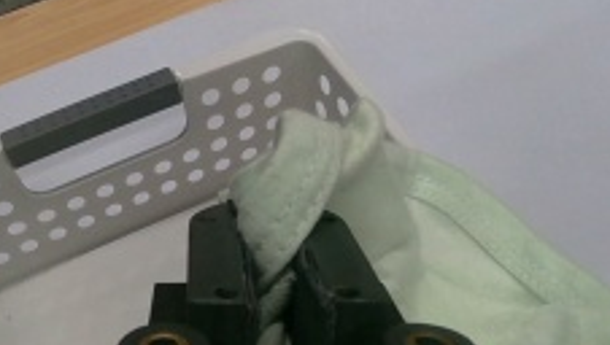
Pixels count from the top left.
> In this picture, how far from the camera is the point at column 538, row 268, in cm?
13.5
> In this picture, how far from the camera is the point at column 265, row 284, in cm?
9.5
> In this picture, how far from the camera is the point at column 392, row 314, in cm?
7.9
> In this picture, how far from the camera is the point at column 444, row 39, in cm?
38.2
